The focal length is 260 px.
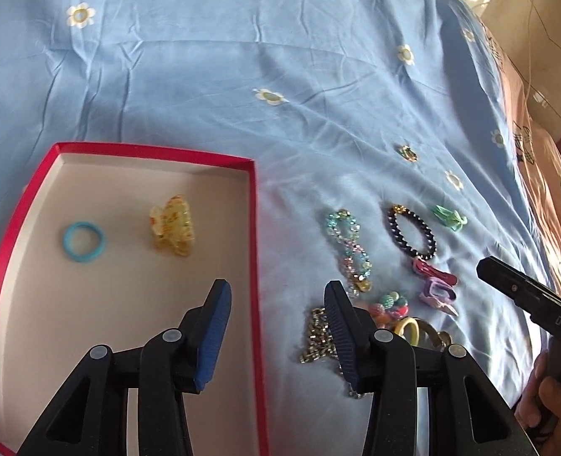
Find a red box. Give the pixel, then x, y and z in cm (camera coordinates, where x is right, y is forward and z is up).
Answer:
(250, 239), at (-2.3, 20.1, -0.9)

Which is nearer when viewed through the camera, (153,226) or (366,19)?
(153,226)

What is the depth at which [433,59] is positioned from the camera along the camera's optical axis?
1.438 ft

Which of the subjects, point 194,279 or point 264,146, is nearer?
point 194,279

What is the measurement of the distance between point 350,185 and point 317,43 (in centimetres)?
28.1

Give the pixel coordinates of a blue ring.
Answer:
(83, 241)

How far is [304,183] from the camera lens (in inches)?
10.25

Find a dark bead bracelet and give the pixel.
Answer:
(410,232)

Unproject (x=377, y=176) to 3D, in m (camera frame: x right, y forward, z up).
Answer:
(0.117, 0.295, 0.063)

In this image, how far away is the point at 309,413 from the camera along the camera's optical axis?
0.483ft

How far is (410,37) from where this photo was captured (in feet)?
1.277

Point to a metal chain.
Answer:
(317,336)

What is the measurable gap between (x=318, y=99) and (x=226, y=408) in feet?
1.265

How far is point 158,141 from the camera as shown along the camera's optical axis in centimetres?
23.5

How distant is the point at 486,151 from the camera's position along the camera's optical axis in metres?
0.460

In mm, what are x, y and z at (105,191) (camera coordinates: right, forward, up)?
(-160, 196, 32)

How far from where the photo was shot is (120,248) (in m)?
0.177

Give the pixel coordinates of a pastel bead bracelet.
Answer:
[348, 246]

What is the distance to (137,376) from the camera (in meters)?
0.064

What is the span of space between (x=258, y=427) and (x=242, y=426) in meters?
0.013

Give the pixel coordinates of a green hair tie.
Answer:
(448, 217)

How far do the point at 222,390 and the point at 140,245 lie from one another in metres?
0.126
